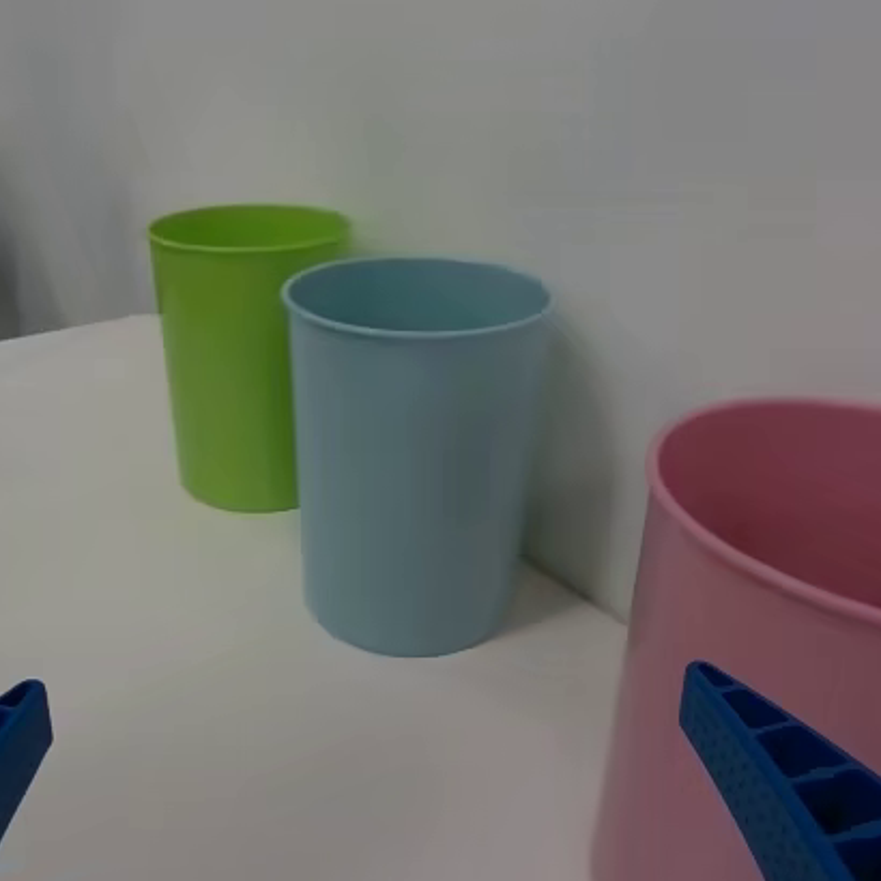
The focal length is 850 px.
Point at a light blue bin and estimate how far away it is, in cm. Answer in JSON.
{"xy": [415, 452], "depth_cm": 48.1}
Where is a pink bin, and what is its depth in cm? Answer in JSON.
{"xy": [714, 839], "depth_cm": 31.1}
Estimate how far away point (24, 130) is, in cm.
149.8
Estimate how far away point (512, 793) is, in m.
0.45
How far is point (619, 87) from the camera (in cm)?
47.9
